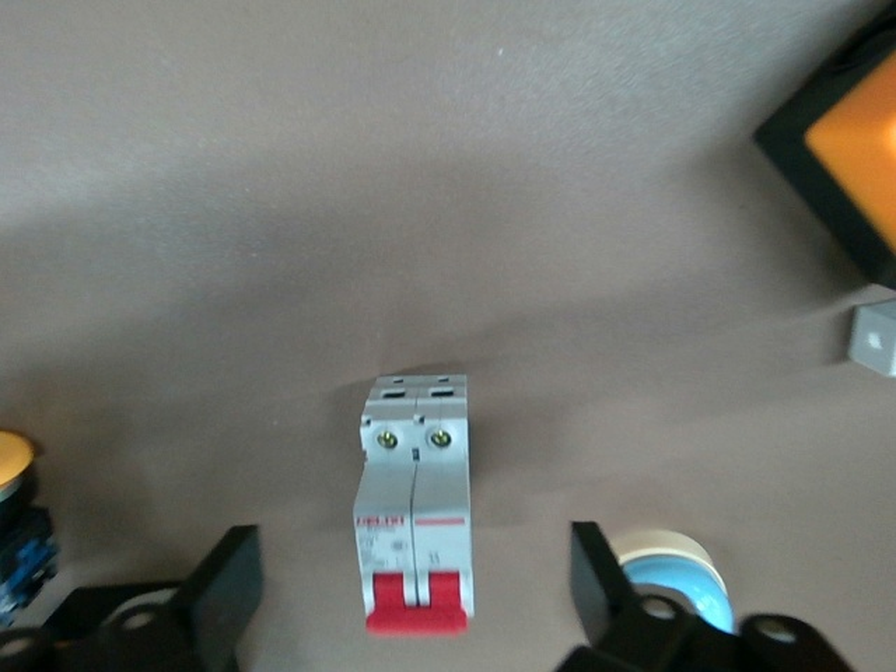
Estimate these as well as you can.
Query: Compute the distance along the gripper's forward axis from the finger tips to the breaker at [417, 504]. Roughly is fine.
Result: 1 centimeter
